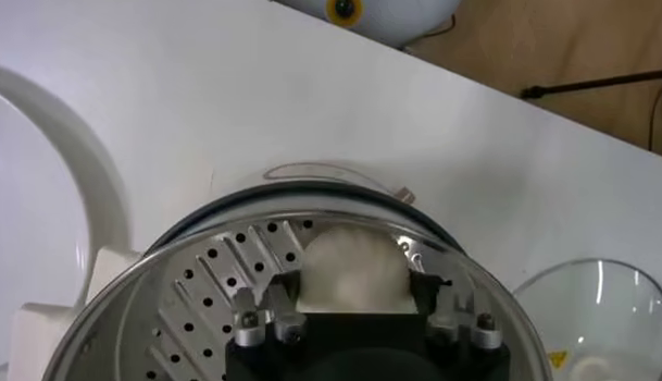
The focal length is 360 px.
Q: How far apart are the spot at 42,76 and the spot at 512,286 in real space, point to point? I need it in inches.
A: Roughly 22.4 inches
Q: What's the range from the camera to the spot at 246,125? I need it in inches.
A: Roughly 14.8 inches
Q: Tell me the distance from the camera to the spot at 636,226. I need it in inches.
A: Roughly 17.6 inches
Q: Which is closer to where the photo was taken from, the spot at 204,191 or the spot at 512,286?
A: The spot at 204,191
Q: Give me the range from the camera to the spot at 312,162. I need it in inches.
A: Roughly 15.4 inches
Q: How far is the spot at 42,76 from where the picture was taken? I need it in inches.
A: Roughly 13.6 inches
Q: The spot at 204,191 to the spot at 636,226, how far? I need it in inches.
A: Roughly 21.0 inches
